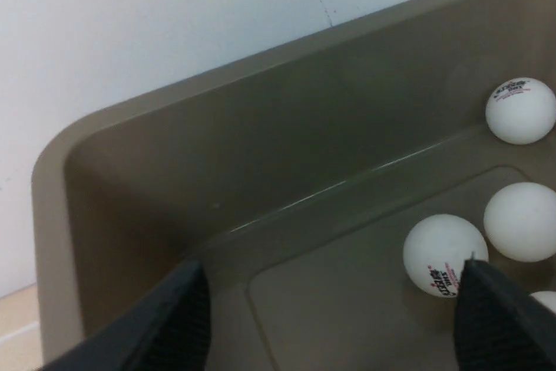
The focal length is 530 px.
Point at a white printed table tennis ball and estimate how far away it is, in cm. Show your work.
Location: (443, 240)
Endpoints: (415, 284), (468, 222)
Size in pixels = √((468 − 415)² + (284 − 222)²) = 82 px
Physical size ≈ 4.0 cm
Distance from the camera = focal length × physical size / size in pixels = 530 × 4.0 / 82 = 25.9 cm
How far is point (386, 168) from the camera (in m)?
0.33
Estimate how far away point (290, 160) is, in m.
0.30
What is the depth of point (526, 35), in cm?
31.9
